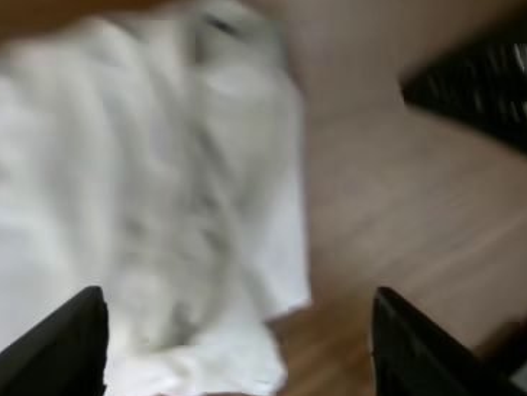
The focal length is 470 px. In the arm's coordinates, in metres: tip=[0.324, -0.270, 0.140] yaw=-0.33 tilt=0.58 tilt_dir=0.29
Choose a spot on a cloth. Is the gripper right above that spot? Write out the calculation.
Cloth: at (73, 163)
Going straight down, the gripper lands at: (94, 175)
Offset right in the image ≈ -0.010 m
Offset up in the image ≈ 0.006 m
Image right, in the arm's axes = (cos(yaw), sin(yaw)) = (cos(-0.33), sin(-0.33)) = (0.946, -0.324)
Image up, in the arm's axes = (-sin(yaw), cos(yaw)) = (0.324, 0.946)
Move = offset right × image right + offset up × image up = -0.010 × (0.946, -0.324) + 0.006 × (0.324, 0.946) = (-0.008, 0.009) m
New position = tip + move = (0.324, -0.270) + (-0.008, 0.009) = (0.316, -0.261) m
Distance to move = √((-0.008)² + 0.009²) = 0.012 m
Lined up (within 0.02 m)? 0.012 < 0.02, so yes
